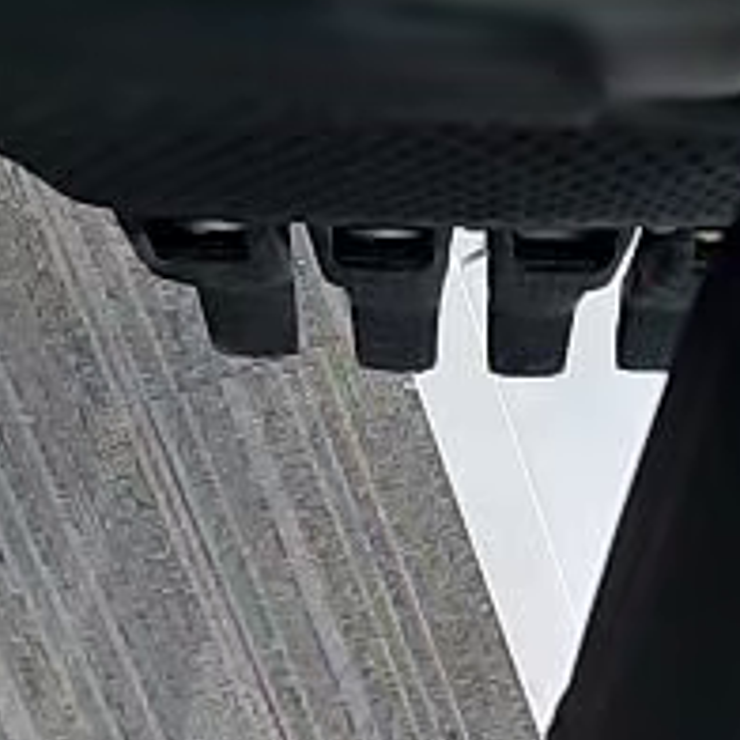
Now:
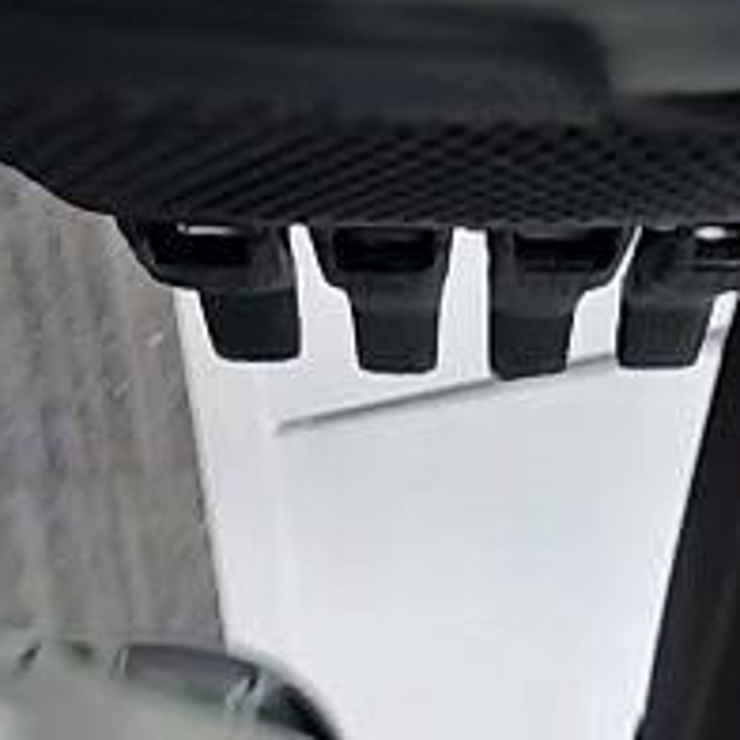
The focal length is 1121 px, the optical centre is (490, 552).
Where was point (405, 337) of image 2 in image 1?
on the gripper
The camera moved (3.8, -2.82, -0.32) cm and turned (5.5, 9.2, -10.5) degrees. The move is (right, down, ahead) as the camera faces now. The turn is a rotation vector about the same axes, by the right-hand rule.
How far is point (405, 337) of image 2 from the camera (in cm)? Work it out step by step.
Same point in image 1: it moves with the camera, so can't triangulate
Estimated depth ≈ 16.6 cm
